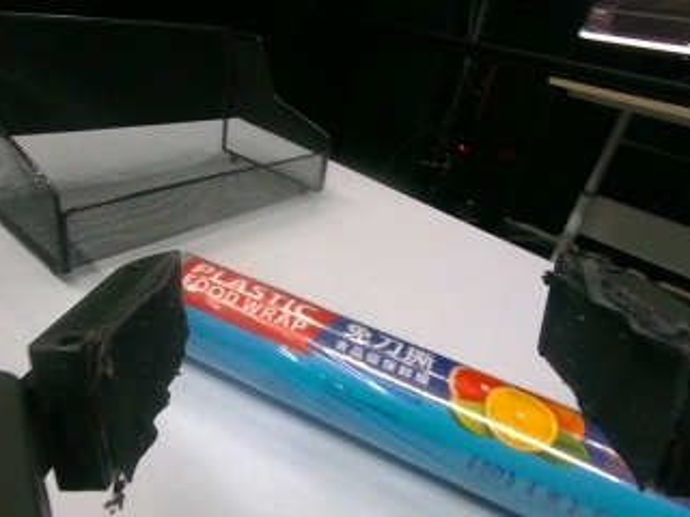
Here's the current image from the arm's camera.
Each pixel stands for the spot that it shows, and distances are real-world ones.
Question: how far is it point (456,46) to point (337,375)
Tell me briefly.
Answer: Roughly 1135 millimetres in a straight line.

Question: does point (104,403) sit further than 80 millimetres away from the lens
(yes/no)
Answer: no

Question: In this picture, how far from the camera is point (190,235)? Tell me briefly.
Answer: Roughly 425 millimetres from the viewpoint.

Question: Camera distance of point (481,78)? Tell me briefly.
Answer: Approximately 1817 millimetres.

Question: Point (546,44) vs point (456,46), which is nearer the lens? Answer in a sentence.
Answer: That would be point (456,46).

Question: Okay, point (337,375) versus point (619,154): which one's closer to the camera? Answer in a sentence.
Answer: Point (337,375) sits closer.

